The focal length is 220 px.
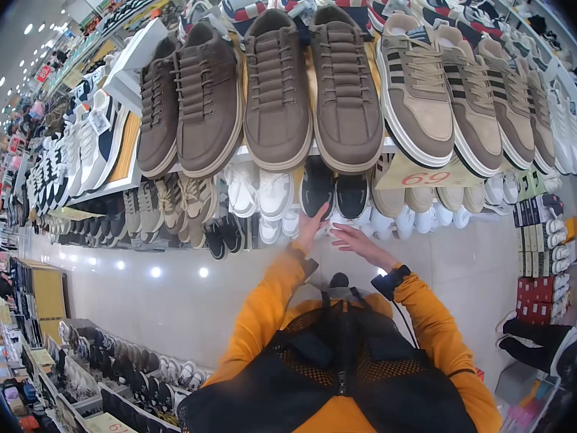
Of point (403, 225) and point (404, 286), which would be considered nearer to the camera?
point (404, 286)

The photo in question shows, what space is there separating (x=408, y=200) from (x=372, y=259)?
246 mm

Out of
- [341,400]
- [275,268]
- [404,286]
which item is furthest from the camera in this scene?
[275,268]

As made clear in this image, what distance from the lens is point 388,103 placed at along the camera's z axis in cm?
27.2

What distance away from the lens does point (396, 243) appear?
1305mm

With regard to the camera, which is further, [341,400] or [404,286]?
[404,286]

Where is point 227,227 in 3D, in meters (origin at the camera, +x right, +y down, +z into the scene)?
(-0.298, 0.053, 1.058)

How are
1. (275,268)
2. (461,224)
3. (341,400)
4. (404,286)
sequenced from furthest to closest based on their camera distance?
(461,224), (275,268), (404,286), (341,400)

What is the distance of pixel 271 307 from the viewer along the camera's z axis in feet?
1.406

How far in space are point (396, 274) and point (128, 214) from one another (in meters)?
0.951

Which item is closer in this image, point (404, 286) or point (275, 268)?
point (404, 286)

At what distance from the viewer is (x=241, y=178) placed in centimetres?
64.2

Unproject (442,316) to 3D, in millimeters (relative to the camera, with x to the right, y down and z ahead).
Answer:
(298, 194, 321)

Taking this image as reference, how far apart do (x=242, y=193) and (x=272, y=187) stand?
9.5cm

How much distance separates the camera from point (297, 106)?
0.266m

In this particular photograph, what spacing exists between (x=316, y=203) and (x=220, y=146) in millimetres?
364

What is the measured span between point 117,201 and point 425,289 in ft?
3.585

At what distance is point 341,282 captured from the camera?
1.339m

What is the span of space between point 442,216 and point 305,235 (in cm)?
77.5

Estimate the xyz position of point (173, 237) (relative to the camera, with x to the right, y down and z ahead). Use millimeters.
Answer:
(-637, 118, 1112)

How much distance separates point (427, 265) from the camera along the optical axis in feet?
4.111

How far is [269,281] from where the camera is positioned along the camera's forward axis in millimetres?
468

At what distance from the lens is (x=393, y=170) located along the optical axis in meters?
0.356
